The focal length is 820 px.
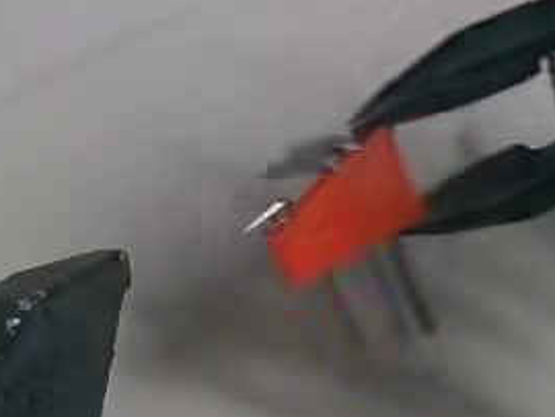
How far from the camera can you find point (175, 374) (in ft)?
0.72

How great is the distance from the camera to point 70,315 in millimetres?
83

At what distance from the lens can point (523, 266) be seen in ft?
0.89

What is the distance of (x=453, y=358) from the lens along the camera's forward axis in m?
0.24

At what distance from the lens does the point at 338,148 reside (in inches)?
8.03

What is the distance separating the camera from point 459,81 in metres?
0.21

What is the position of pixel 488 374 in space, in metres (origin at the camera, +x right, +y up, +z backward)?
(0.063, -0.050, -0.236)

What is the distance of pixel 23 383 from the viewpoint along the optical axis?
7.2 cm

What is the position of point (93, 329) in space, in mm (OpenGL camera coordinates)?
(-20, -13, -89)

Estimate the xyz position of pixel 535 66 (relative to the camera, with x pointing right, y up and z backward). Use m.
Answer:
(0.070, 0.038, -0.214)

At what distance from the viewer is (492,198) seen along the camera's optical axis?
0.21 meters

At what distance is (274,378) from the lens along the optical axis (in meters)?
0.22
